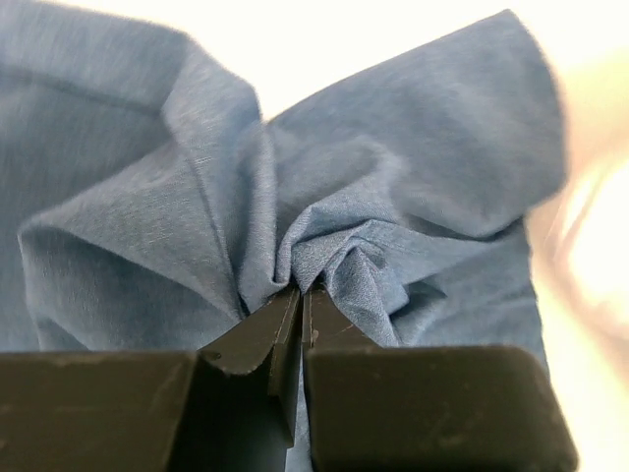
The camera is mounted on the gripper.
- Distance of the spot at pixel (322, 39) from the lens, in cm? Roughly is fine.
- around 16 centimetres
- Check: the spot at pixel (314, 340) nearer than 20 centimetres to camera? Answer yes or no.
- yes
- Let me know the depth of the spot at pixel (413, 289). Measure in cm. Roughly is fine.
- around 18 centimetres
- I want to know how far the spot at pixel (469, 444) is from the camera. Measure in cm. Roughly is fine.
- around 3 centimetres
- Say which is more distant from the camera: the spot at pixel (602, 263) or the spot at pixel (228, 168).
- the spot at pixel (602, 263)
